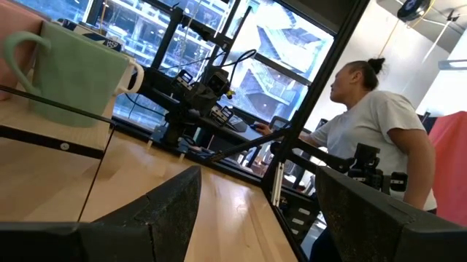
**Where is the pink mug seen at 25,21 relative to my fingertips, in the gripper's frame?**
Left 21.9 cm / up 8.1 cm / forward 15.8 cm.

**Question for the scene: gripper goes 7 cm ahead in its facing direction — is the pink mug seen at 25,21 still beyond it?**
Yep.

